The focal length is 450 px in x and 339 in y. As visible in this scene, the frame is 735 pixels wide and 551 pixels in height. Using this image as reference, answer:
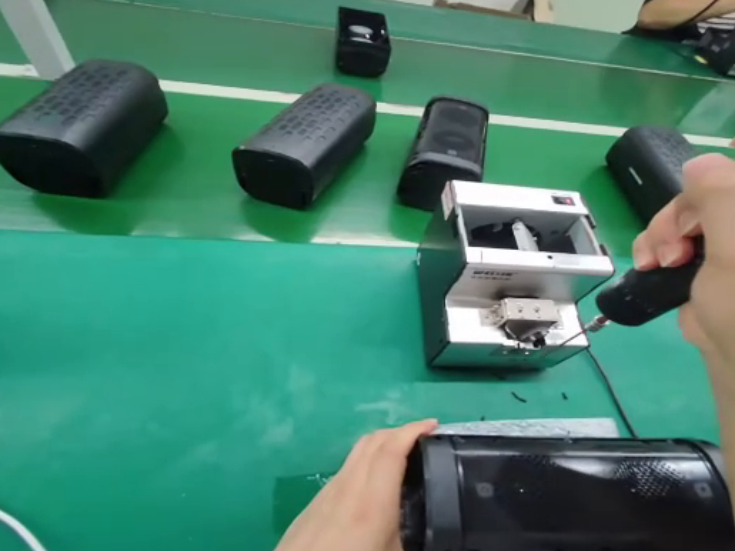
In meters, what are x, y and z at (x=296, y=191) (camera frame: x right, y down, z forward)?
(-0.080, -0.129, 0.538)

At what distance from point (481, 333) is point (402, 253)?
19.6cm

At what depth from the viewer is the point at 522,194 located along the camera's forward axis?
399 millimetres

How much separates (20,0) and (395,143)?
53.2 cm

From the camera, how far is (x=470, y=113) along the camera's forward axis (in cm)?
62.6

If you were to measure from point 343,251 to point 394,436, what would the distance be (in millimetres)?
289

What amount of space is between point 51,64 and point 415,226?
61.4 centimetres

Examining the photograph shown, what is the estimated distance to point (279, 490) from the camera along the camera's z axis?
33.0 cm

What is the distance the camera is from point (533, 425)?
0.38 metres

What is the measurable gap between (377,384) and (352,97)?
0.47m

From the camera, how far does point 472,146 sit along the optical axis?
57.2 centimetres

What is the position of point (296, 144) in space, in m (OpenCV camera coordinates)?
(-0.075, -0.188, 0.508)

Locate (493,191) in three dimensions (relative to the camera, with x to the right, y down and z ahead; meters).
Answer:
(0.114, -0.098, 0.397)

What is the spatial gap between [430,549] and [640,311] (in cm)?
21.3

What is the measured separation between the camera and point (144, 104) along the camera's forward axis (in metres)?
0.59

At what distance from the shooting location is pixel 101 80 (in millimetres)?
557

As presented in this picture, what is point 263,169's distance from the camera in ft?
1.70

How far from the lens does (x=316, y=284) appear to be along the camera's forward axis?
48.0 cm
